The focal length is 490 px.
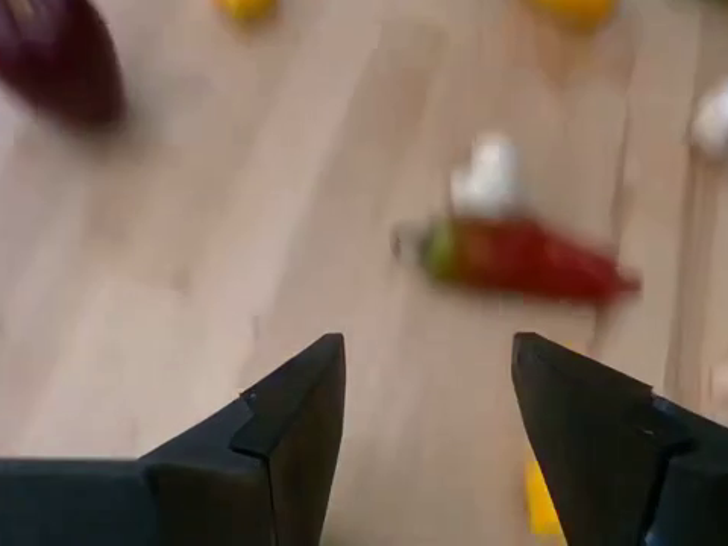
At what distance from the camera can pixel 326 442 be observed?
0.302 ft

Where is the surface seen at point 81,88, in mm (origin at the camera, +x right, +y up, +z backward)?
(-157, 102, -277)

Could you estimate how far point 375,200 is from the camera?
31.2 cm

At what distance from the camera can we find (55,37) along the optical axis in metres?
0.253

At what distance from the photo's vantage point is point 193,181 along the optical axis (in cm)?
31.0

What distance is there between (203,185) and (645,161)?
11.75 inches

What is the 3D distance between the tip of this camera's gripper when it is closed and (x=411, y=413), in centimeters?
17.0

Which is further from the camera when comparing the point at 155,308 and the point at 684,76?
the point at 684,76

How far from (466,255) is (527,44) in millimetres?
200

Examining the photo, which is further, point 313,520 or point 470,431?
point 470,431

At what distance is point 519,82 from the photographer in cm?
35.2

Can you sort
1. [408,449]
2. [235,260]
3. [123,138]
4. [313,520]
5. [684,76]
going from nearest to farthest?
[313,520] < [408,449] < [235,260] < [123,138] < [684,76]

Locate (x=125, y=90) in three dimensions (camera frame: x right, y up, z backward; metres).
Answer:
(-0.149, 0.114, -0.311)

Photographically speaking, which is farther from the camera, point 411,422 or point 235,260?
point 235,260

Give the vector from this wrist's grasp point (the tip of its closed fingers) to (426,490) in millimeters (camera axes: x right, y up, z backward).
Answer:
(19, -94, -147)

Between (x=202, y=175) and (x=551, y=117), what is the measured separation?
0.790 ft

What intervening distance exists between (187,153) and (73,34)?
84 mm

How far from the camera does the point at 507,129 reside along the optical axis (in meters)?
0.337

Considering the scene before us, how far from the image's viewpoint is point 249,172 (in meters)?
0.314

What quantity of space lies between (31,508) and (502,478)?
0.861 feet

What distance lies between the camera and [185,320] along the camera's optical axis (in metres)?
0.279

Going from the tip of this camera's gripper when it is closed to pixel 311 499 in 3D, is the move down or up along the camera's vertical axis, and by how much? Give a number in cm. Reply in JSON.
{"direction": "down", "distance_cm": 1.8}

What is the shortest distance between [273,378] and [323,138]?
266 millimetres

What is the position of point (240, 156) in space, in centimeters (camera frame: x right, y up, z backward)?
(-7.9, 7.4, -31.7)

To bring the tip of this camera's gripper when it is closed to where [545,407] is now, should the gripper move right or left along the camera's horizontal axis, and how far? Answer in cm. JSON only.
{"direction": "right", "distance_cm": 1.9}

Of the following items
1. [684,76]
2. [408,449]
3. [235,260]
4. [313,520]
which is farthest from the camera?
[684,76]

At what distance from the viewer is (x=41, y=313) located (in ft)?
0.907
